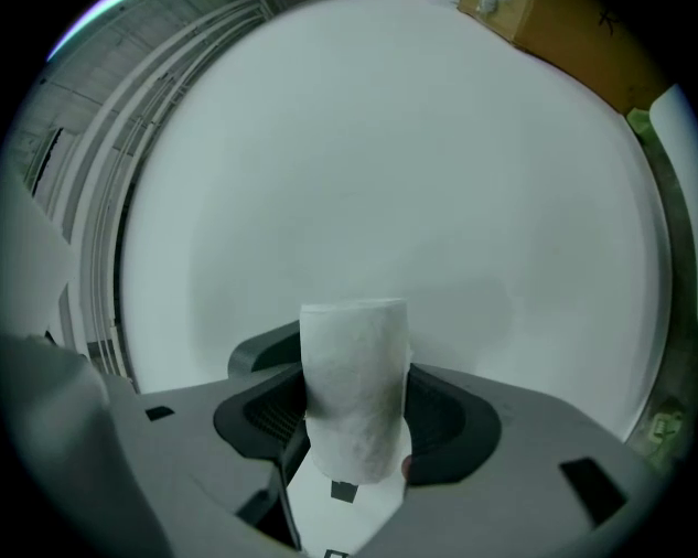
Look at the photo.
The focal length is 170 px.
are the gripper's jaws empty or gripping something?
they're gripping something white.

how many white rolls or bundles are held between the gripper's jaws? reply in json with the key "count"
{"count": 1}

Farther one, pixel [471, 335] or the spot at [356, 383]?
Pixel [471, 335] is farther.

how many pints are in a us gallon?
8 pints

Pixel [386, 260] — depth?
6.3 inches or so.

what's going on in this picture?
a fisheye view of a grey gripper with dark pads holding a soft white paper-like roll over a mostly bare white surface, with a brown cardboard box near the top right.

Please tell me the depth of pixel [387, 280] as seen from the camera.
Approximately 6.3 inches.

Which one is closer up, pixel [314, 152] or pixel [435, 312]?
Pixel [435, 312], by the look of it.

